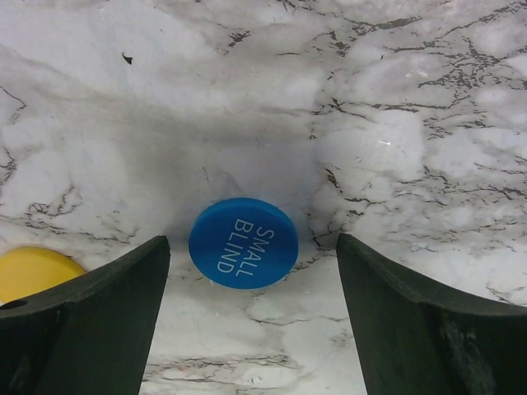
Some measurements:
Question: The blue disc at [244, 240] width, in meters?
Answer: 0.049 meters

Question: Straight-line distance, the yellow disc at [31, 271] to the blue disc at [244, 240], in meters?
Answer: 0.107 meters

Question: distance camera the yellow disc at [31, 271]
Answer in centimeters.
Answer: 15.6 centimeters

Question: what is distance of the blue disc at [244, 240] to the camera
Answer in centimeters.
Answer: 14.5 centimeters

